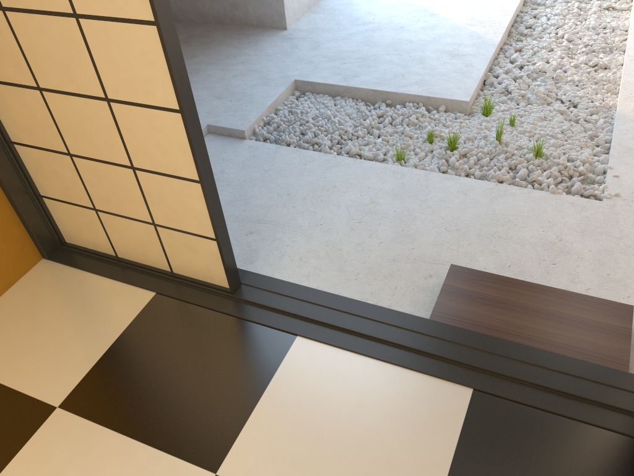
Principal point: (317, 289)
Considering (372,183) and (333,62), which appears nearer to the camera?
(372,183)

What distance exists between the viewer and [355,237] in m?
2.65

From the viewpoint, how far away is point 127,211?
7.10 ft

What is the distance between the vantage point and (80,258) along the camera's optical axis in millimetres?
2486

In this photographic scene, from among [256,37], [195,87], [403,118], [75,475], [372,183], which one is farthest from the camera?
[256,37]

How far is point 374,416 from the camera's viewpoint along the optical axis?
1805 mm

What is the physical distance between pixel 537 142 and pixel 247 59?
218 cm

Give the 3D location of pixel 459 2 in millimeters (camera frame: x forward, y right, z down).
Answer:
(4501, 1175, -2365)

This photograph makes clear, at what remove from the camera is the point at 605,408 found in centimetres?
175

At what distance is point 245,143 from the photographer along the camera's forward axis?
3335 mm

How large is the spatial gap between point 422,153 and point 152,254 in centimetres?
167

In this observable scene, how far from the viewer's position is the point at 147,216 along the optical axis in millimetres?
2135

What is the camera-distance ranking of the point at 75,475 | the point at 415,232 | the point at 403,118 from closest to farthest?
the point at 75,475 → the point at 415,232 → the point at 403,118

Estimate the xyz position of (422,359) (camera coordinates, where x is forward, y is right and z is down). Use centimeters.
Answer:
(194, 38, 25)

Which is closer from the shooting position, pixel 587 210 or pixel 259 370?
pixel 259 370

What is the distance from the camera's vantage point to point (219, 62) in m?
4.05

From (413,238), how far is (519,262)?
49 centimetres

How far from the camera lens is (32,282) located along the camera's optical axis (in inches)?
94.7

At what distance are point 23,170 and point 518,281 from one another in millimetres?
2077

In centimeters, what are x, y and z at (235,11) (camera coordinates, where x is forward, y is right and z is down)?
(446, -66, -227)

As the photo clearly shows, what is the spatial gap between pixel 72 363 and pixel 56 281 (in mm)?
509

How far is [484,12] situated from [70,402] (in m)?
4.14

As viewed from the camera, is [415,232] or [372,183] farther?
[372,183]
